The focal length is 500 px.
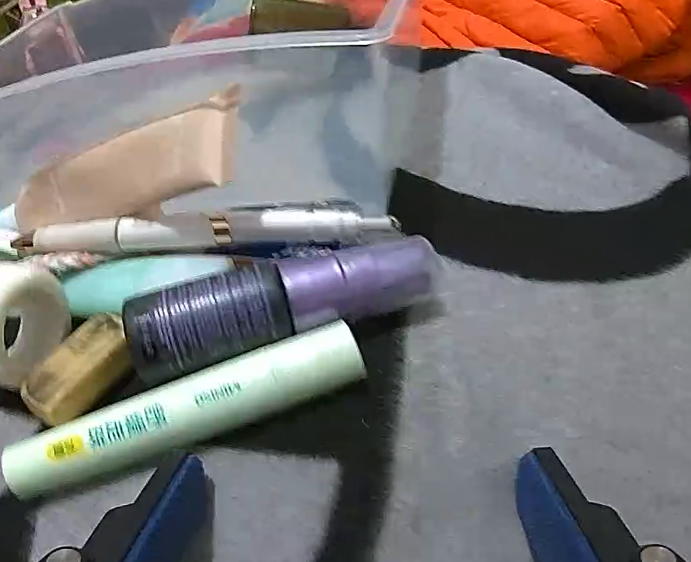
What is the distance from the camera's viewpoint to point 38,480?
0.368 feet

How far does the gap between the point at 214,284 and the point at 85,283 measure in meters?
0.063

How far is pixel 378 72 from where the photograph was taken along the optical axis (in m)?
0.134

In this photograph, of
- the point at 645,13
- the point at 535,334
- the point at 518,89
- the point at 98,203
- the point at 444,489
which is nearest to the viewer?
the point at 444,489

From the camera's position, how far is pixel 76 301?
0.511 feet

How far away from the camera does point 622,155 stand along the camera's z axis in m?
0.189

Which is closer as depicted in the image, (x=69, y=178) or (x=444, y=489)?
(x=444, y=489)

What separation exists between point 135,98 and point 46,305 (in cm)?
7.4

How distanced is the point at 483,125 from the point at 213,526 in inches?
7.65

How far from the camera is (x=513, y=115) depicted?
217mm

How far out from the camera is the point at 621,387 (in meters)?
0.124

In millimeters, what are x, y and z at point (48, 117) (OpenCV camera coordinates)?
(-113, -65, 162)

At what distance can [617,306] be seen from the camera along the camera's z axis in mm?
143

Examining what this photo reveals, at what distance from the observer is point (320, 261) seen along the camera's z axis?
0.138 meters

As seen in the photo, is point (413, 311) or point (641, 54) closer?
point (413, 311)

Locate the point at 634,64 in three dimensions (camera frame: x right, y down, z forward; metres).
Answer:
(0.284, -0.224, 0.411)

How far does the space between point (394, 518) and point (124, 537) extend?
0.062 m

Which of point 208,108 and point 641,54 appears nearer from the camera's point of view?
point 208,108

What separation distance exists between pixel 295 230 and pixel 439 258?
4.8 centimetres

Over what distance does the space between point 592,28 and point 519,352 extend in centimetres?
38.7

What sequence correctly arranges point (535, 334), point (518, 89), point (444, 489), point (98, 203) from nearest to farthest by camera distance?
1. point (444, 489)
2. point (535, 334)
3. point (98, 203)
4. point (518, 89)

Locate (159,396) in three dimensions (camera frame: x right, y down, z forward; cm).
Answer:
(-4.8, 2.9, 12.0)

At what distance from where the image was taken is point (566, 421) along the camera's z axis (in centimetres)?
12.0
